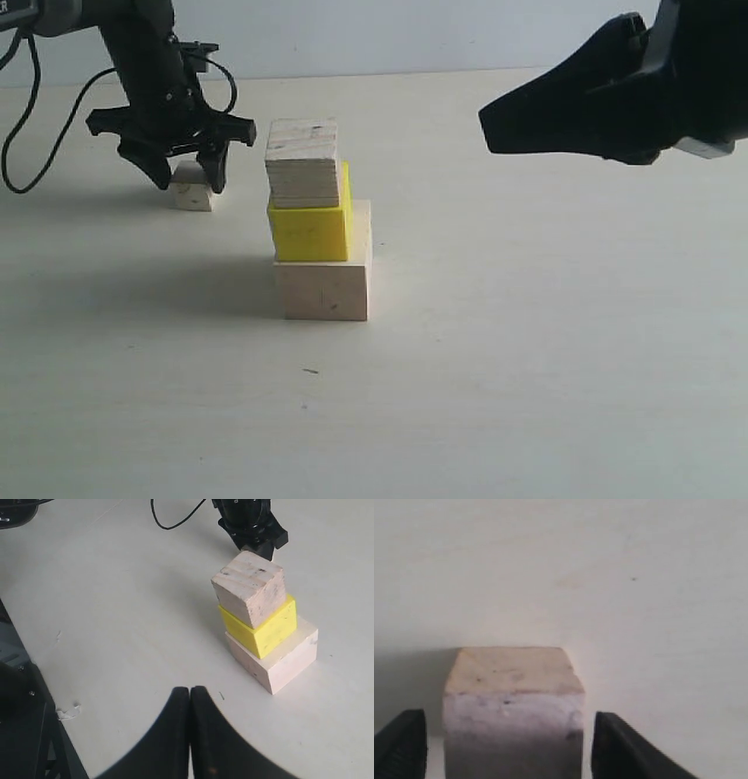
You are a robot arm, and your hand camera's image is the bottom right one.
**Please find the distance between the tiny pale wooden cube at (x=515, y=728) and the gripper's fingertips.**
17 millimeters.

